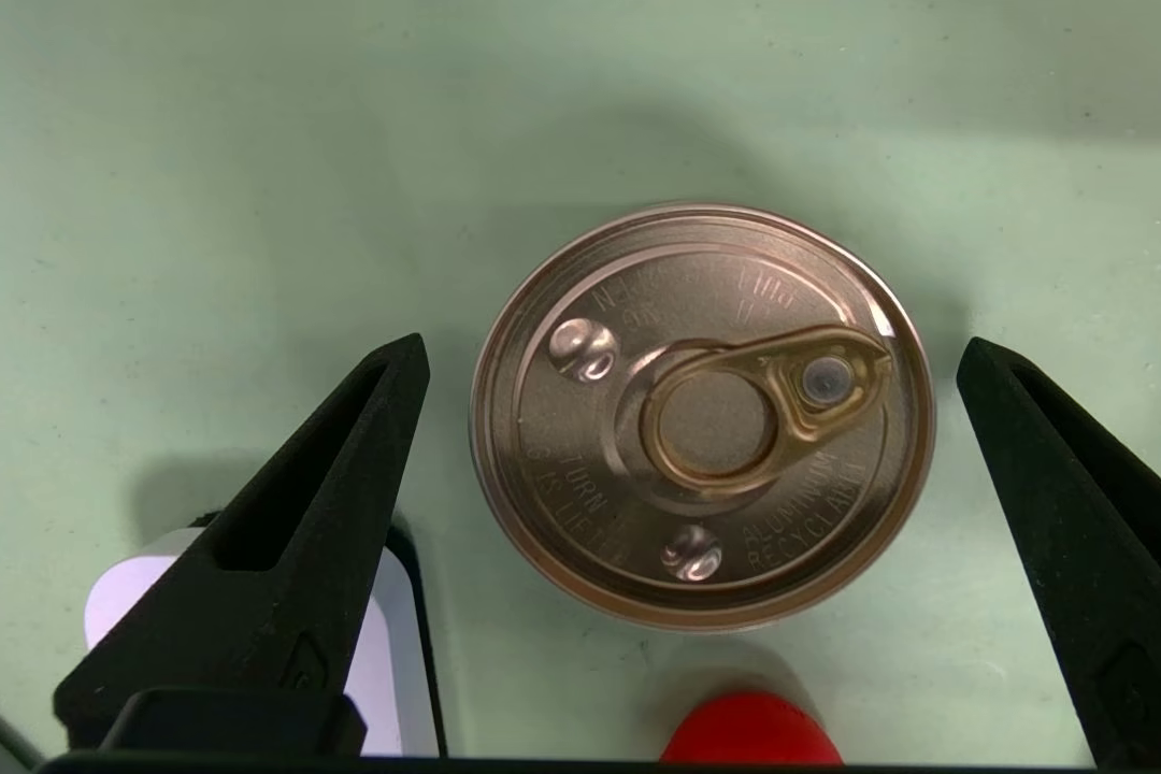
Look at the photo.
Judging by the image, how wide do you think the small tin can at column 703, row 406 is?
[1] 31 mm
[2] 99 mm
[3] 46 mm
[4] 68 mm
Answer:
[4]
